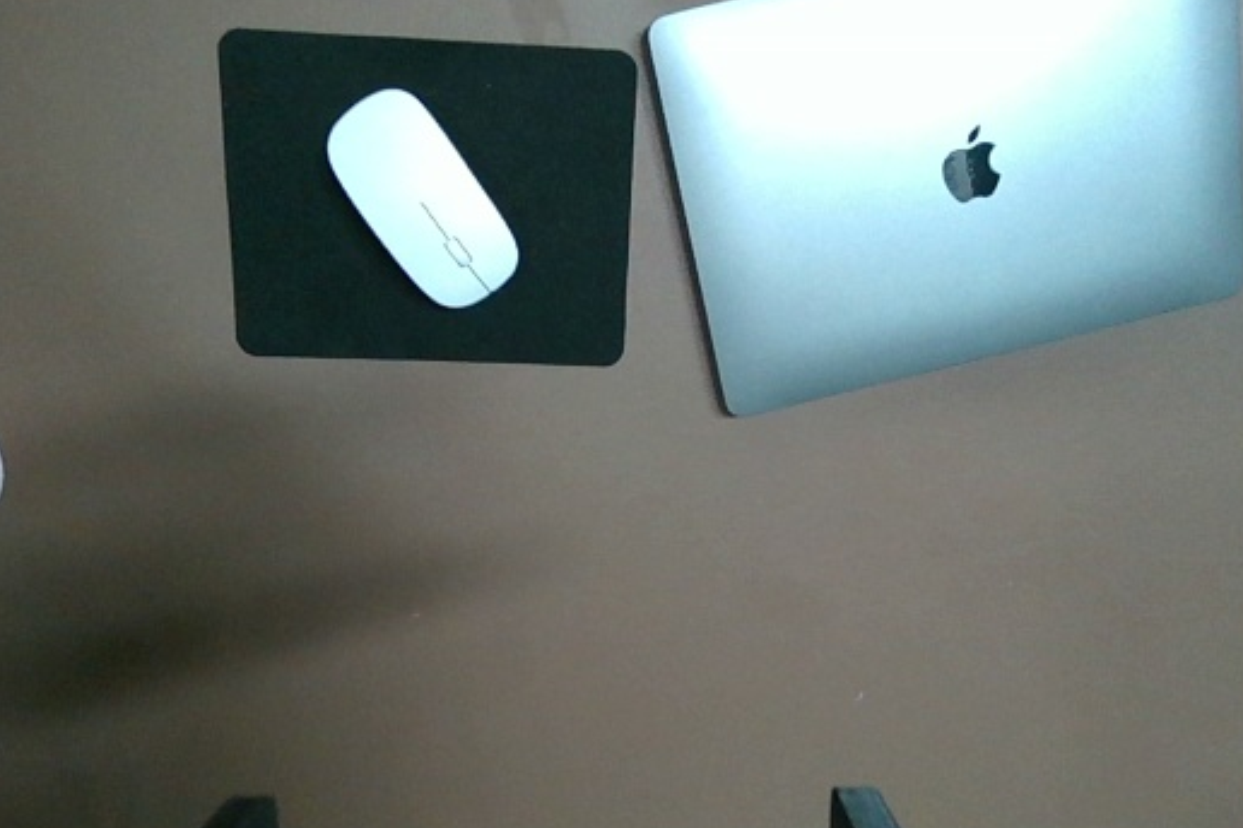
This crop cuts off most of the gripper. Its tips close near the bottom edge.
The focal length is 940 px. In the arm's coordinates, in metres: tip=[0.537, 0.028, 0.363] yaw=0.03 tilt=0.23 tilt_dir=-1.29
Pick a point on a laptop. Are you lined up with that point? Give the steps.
Laptop: pixel (957, 155)
Spot straight below the gripper: (560, 372)
Gap right in the picture ~ 0.212 m
Gap up in the picture ~ 0.110 m
Picture right, in the arm's axes = (cos(yaw), sin(yaw)) = (cos(0.03), sin(0.03)) = (1.000, 0.030)
Picture up, in the arm's axes = (-sin(yaw), cos(yaw)) = (-0.030, 1.000)
Move = gap right * picture right + gap up * picture up = 0.212 * (1.000, 0.030) + 0.110 * (-0.030, 1.000) = (0.209, 0.116) m
New position = tip + move = (0.537, 0.028) + (0.209, 0.116) = (0.746, 0.144) m
Length of the move = sqrt(0.209**2 + 0.116**2) = 0.239 m
Lined up (within 0.02 m)? 0.239 >= 0.02, so no
